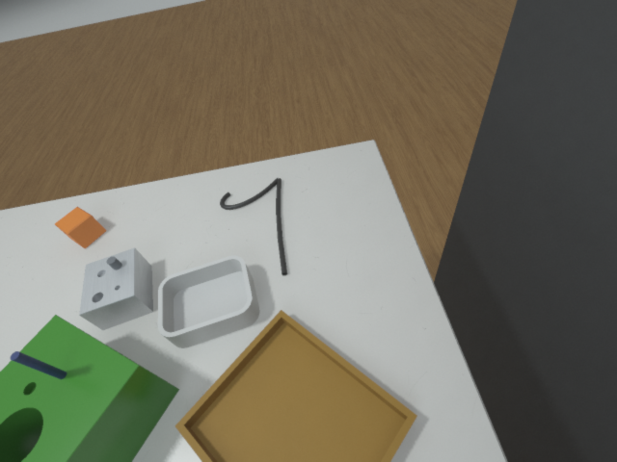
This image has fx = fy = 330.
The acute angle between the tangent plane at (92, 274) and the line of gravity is 90 degrees.
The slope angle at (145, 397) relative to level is 90 degrees.
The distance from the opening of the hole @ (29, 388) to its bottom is 0.007 m.
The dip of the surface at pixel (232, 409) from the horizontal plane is 0 degrees.
